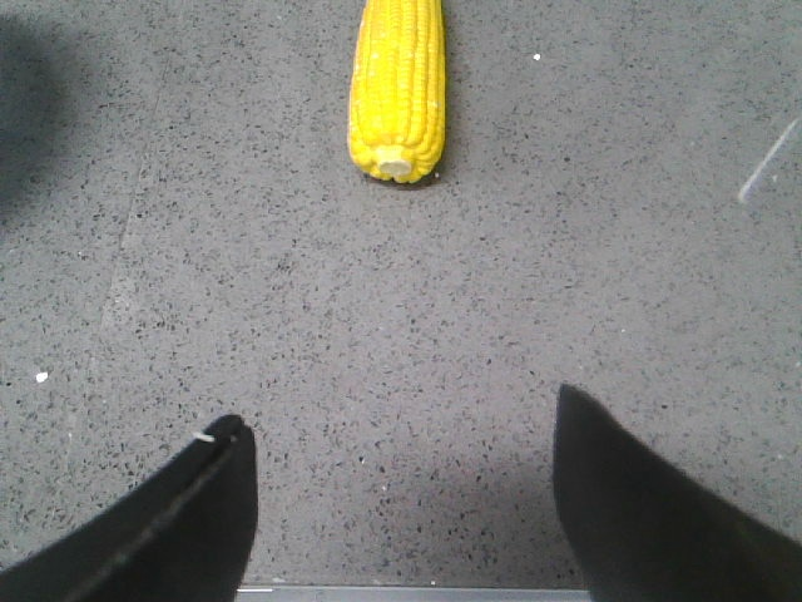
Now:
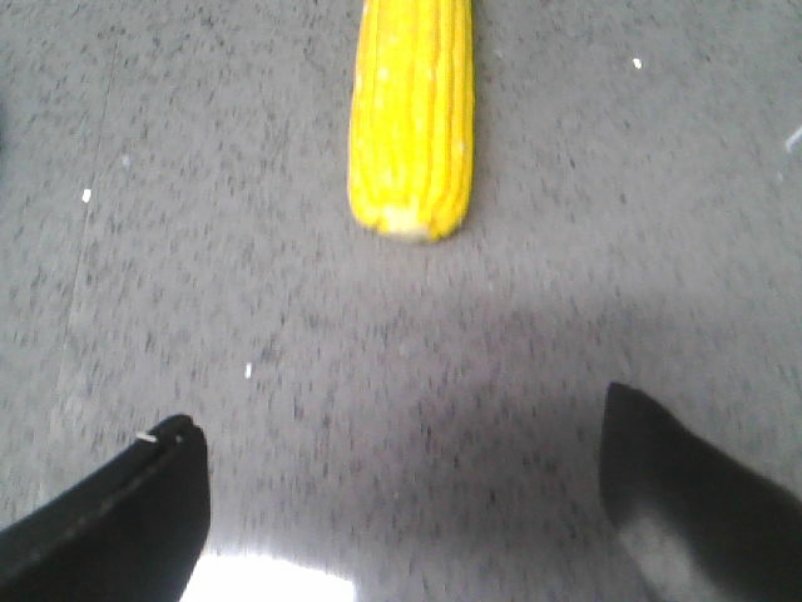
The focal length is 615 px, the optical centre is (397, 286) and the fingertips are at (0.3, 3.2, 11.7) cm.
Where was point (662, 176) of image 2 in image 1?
[597, 143]
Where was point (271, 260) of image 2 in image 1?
[285, 202]
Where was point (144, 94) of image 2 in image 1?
[189, 90]
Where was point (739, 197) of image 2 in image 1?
[660, 157]
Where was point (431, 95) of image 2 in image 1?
[412, 68]
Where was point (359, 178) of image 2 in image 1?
[356, 126]
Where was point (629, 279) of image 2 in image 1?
[574, 211]
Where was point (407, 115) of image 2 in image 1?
[393, 81]
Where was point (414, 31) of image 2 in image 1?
[399, 28]
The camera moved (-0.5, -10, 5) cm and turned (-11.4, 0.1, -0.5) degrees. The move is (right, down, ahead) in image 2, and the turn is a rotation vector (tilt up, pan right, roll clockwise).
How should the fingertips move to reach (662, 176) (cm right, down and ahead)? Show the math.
Same point in image 1: (597, 143)
Lens distortion: small
Corrected for the turn = (597, 143) rotated by (11.4, -0.1, 0.5) degrees = (612, 8)
Disparity in y = 8 - 176 = -168 px
Pixels from centre = 8 - 286 = -278 px
Depth = (focal length × move down - pixels from centre × move ahead) / disparity = (615 × (-10) - (-278) × 5) / (-168) = (-6150 - (-1390)) / (-168) = -4760 / (-168) = 28.3 cm
Right of the camera = (x - centre x) × depth / focal length = (662 - 397) × 28.3 / 615 = 12.2 cm
Down from the camera = (y - centre y) × depth / focal length = (176 - 286) × 28.3 / 615 = -5.1 cm
From the fingertips = (right, down, depth) - fingertips = (12.2, -5.1, 28.3) - (0.3, 3.2, 11.7) = (11.9, -8.3, 16.6) cm
Between the fingers? no
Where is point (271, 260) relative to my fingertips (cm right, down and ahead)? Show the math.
Same point in image 1: (285, 202)
Lens distortion: small
Corrected for the turn = (285, 202) rotated by (11.4, -0.1, 0.5) degrees = (280, 71)
Disparity in y = 71 - 260 = -189 px
Pixels from centre = 71 - 286 = -215 px
Depth = (focal length × move down - pixels from centre × move ahead) / disparity = (615 × (-10) - (-215) × 5) / (-189) = (-6150 - (-1075)) / (-189) = -5075 / (-189) = 26.9 cm
Right of the camera = (x - centre x) × depth / focal length = (271 - 397) × 26.9 / 615 = -5.5 cm
Down from the camera = (y - centre y) × depth / focal length = (260 - 286) × 26.9 / 615 = -1.1 cm
From the fingertips = (right, down, depth) - fingertips = (-5.5, -1.1, 26.9) - (0.3, 3.2, 11.7) = (-5.8, -4.3, 15.2) cm
Between the fingers? no
